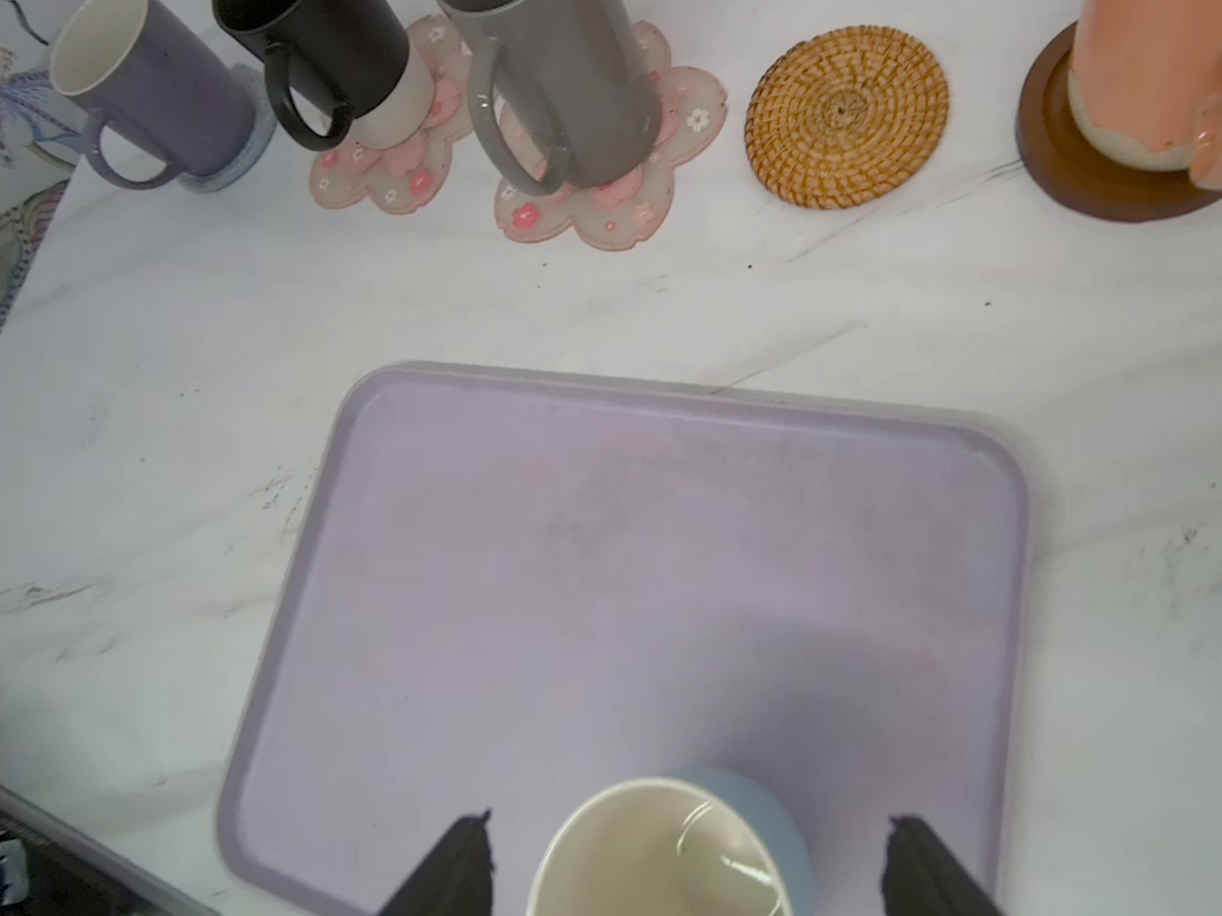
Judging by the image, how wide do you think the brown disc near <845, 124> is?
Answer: About 10.8 cm.
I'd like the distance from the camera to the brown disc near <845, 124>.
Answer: About 36.1 cm.
